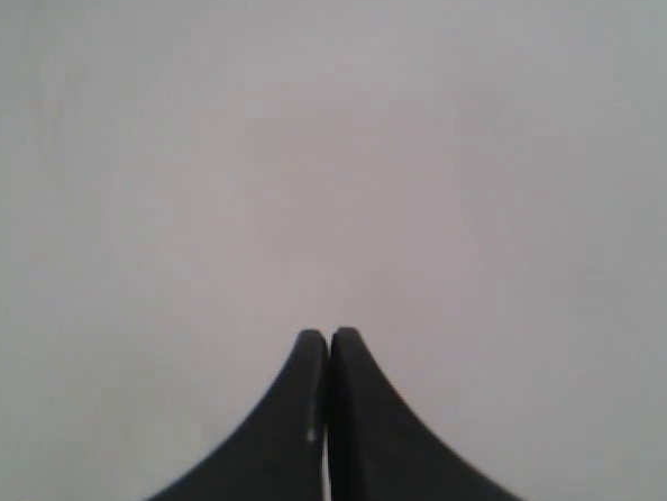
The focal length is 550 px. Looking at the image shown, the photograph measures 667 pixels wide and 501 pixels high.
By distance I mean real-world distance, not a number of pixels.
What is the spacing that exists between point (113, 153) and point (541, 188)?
0.362m

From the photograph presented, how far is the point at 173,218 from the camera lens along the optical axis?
0.481 m

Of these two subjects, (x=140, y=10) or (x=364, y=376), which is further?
(x=140, y=10)

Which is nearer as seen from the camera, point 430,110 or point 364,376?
point 364,376

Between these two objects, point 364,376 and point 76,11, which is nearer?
point 364,376

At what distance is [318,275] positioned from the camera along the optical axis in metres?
0.468

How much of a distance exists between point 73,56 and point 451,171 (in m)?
0.342

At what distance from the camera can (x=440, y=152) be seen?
44.8 centimetres

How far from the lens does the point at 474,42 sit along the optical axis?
0.439 m

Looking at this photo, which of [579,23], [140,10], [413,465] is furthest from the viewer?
[140,10]

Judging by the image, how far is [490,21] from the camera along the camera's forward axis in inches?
17.18

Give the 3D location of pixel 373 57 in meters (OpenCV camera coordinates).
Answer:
(0.033, -0.159, 0.449)

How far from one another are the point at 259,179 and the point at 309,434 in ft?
1.325

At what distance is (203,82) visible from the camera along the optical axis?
0.467m

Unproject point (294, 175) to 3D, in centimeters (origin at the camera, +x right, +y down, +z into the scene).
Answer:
(-3.3, -6.3, 46.5)

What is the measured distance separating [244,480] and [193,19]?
0.469 metres

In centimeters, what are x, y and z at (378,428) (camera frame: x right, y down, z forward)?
(0.6, 2.5, 8.0)

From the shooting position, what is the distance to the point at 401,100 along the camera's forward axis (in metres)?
0.449

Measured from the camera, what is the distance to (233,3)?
45.9 cm

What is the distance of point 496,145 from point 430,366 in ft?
0.617

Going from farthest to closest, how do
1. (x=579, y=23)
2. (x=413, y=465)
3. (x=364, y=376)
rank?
(x=579, y=23) → (x=364, y=376) → (x=413, y=465)

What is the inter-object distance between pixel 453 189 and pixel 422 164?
32mm

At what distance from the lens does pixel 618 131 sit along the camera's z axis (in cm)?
43.1
